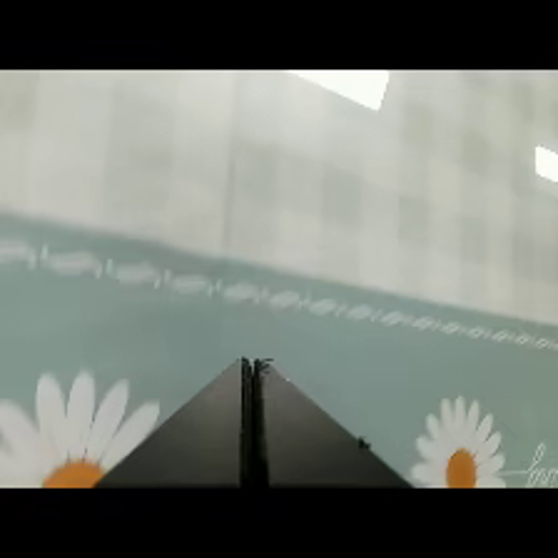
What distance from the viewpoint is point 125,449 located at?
1.039ft

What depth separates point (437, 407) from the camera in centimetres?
46.0

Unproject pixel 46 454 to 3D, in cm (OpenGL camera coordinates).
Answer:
(-10.5, -8.1, -29.3)

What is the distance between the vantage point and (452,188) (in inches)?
19.64

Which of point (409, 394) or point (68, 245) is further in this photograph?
point (409, 394)

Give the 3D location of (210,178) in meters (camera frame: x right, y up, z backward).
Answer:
(-0.030, 0.066, -0.359)

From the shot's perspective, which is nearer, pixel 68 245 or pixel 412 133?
pixel 68 245

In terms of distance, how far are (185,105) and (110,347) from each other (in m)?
0.148

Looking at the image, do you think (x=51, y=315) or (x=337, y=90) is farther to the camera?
(x=337, y=90)

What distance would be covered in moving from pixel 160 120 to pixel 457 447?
1.085 feet

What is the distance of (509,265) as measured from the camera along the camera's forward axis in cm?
53.7

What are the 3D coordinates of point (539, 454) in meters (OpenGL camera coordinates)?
(0.249, -0.148, -0.534)

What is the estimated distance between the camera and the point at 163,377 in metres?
0.331

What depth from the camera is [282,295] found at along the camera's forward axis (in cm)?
38.4

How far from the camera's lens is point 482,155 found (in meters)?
0.529

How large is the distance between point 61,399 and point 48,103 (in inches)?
5.95

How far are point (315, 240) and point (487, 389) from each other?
8.43 inches

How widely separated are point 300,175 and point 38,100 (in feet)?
0.561

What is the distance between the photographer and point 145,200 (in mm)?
333

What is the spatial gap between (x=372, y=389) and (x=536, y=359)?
214 millimetres

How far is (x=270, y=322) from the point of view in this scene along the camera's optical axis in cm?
37.7
